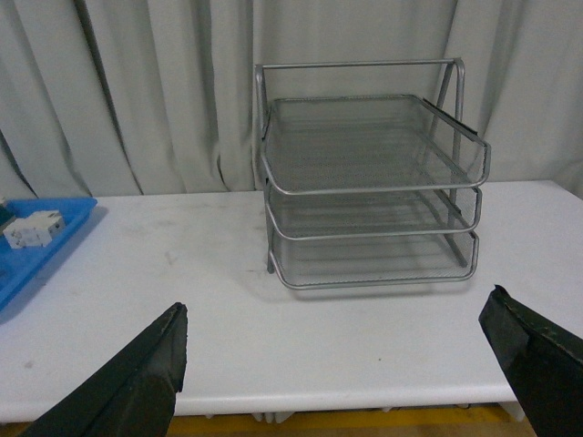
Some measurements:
<question>camera to the surface at (178, 381) distance pls
a) 19.7 cm
b) 9.2 cm</question>
<answer>b) 9.2 cm</answer>
<question>Along the viewing direction, how far away is the surface at (305, 391)?
a) 10.8 cm
b) 68.7 cm
c) 37.1 cm
d) 20.1 cm</question>
<answer>c) 37.1 cm</answer>
<question>The surface at (46, 63) or the surface at (434, 292): which one is farther away from the camera?
a) the surface at (46, 63)
b) the surface at (434, 292)</question>
<answer>a) the surface at (46, 63)</answer>
